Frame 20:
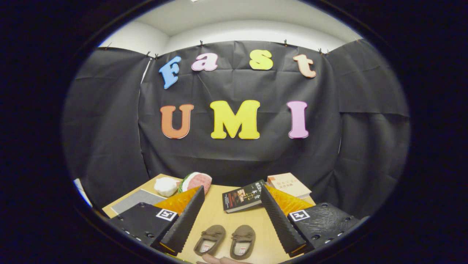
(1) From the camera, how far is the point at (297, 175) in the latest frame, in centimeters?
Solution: 80.5 cm.
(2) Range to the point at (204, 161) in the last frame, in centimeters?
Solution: Maybe 85.6 cm.
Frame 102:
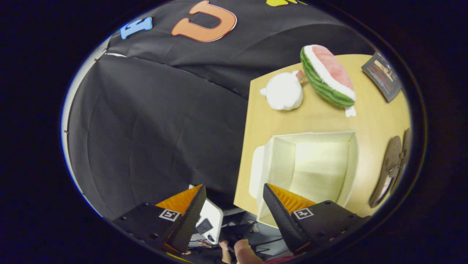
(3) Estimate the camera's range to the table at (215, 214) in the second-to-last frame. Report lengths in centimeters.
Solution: The depth is 43.7 cm.
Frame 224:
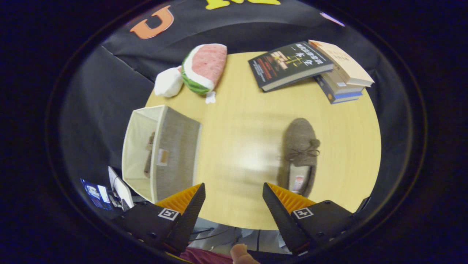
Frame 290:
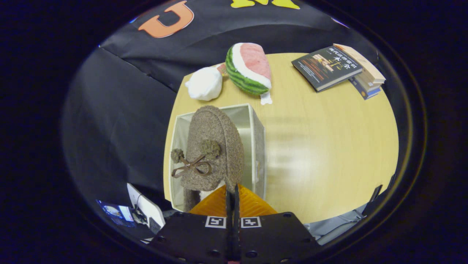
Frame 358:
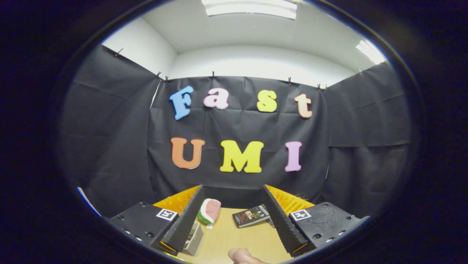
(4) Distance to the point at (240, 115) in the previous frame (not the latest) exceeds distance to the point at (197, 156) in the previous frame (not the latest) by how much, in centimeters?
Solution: Depth difference is 11.8 cm.
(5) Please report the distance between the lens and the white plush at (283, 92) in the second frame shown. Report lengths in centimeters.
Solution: The camera is 35.5 cm from the white plush at (283, 92) in the second frame shown.
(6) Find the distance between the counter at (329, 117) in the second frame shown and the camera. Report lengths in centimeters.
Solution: 30.3 cm, roughly.
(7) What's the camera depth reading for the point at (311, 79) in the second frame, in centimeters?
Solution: Depth: 27.3 cm.
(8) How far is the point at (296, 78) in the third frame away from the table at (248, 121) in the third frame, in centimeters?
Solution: Best guess: 21.4 cm.
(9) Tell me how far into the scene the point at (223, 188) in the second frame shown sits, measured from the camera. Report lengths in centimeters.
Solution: The point at (223, 188) in the second frame shown sits about 100.3 cm away.
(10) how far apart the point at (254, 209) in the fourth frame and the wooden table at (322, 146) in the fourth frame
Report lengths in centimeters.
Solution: Straight line: 30.4 cm.
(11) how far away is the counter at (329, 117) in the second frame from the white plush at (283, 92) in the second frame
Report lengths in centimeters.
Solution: Best guess: 19.1 cm.
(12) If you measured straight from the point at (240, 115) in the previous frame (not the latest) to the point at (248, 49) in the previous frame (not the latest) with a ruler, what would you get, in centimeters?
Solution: My estimate is 30.4 cm.
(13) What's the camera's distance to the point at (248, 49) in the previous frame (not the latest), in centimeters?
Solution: Depth: 31.0 cm.
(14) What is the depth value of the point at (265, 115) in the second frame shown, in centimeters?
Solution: Roughly 53.2 cm.
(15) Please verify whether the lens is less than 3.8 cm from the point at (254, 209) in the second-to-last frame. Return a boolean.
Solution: false
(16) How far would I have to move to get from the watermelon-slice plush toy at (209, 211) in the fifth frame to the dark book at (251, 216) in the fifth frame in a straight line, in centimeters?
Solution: Estimated: 28.0 cm.
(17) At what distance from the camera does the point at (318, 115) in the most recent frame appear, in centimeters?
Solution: About 105.3 cm from the camera.
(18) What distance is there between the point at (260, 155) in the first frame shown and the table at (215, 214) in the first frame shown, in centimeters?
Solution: They're about 54.5 cm apart.
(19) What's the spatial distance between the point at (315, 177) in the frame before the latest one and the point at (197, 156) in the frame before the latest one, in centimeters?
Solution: The distance is about 31.7 cm.
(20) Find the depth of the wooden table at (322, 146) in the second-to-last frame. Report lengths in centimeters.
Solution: Looks like 27.6 cm.
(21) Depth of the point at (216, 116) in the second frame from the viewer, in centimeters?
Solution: It's roughly 87.0 cm from the lens.
